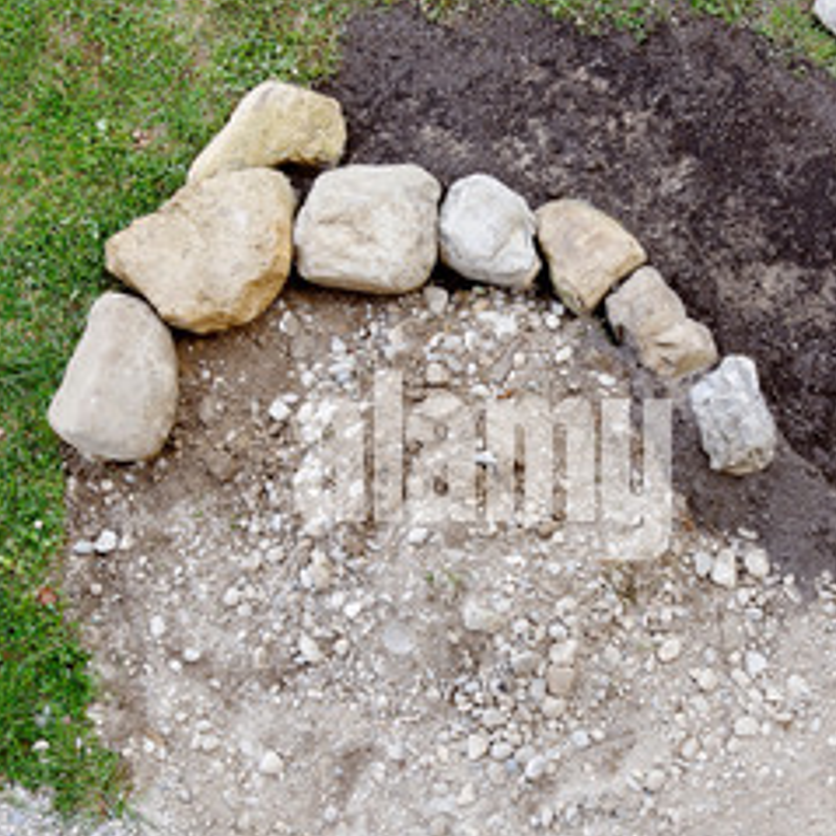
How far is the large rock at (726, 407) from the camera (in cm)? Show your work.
Endpoints: (723, 357), (760, 471)
True span ≈ 37.4 cm
Apparent span = √((760 − 723)² + (471 − 357)²) = 120 px
Focal length ≈ 1340 px
Distance = focal length × true span / apparent span = 1340 × 37.4 / 120 = 417.6 cm
